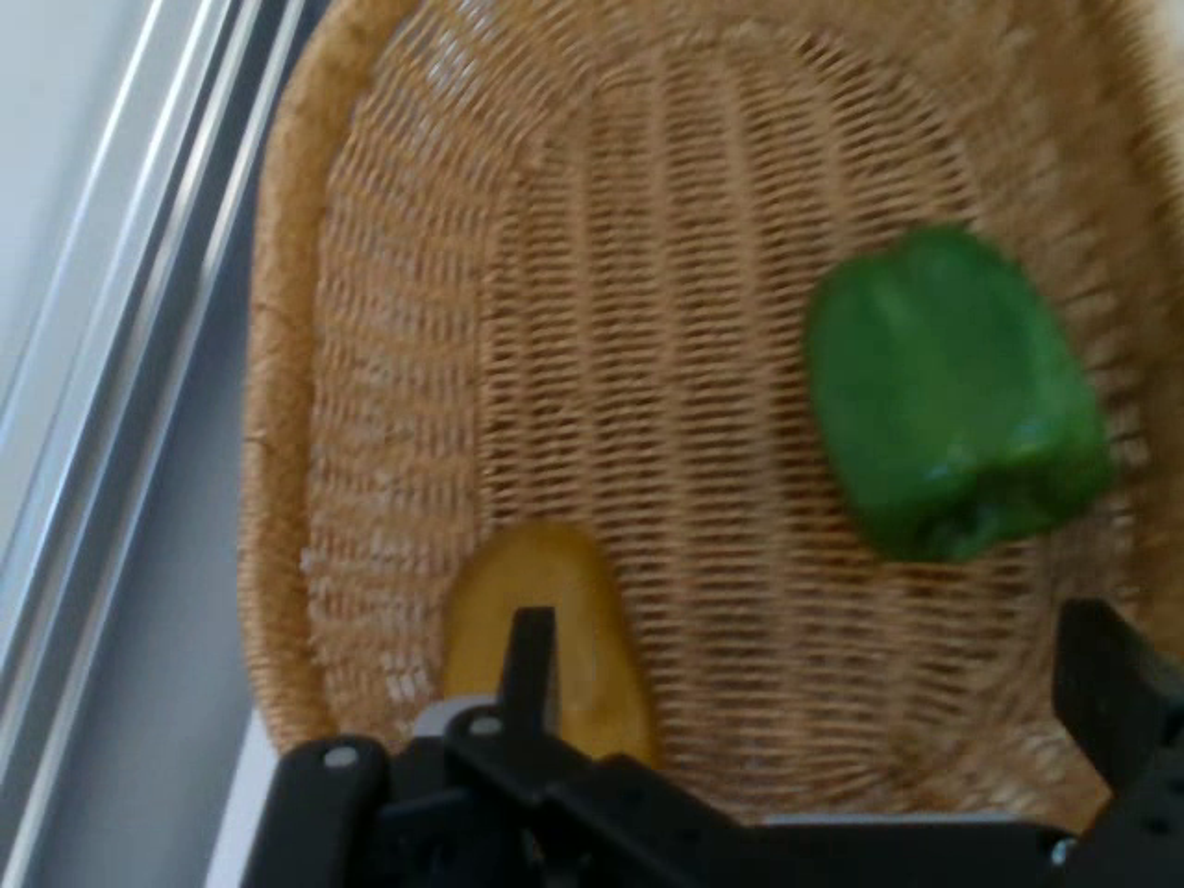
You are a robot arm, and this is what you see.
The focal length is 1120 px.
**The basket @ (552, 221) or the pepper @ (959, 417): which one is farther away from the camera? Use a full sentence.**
Of the basket @ (552, 221) and the pepper @ (959, 417), the more distant from the viewpoint is the basket.

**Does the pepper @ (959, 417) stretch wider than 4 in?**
No

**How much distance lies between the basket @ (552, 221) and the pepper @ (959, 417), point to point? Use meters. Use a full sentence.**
In the real scene, the basket @ (552, 221) and the pepper @ (959, 417) are separated by 0.183 m, point to point.

